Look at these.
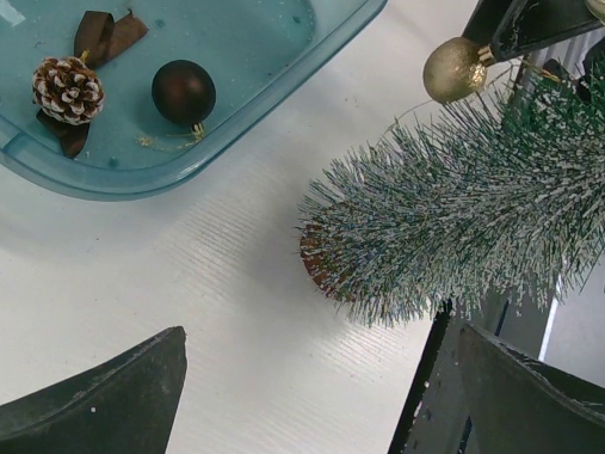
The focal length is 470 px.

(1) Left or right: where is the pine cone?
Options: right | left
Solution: left
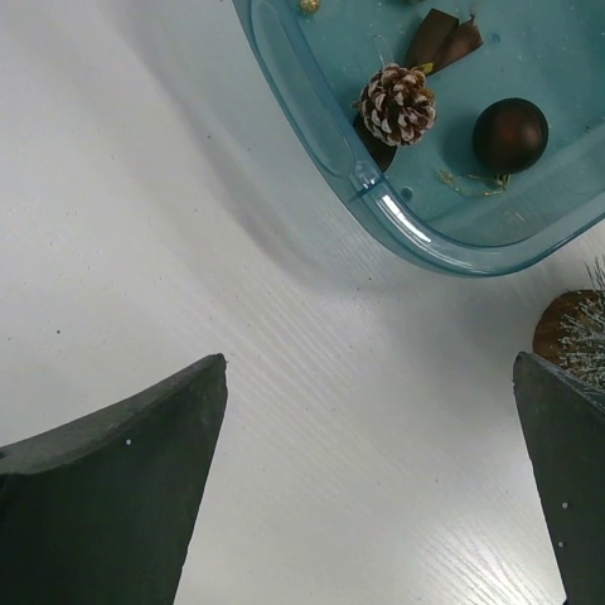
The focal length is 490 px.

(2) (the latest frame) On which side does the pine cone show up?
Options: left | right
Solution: right
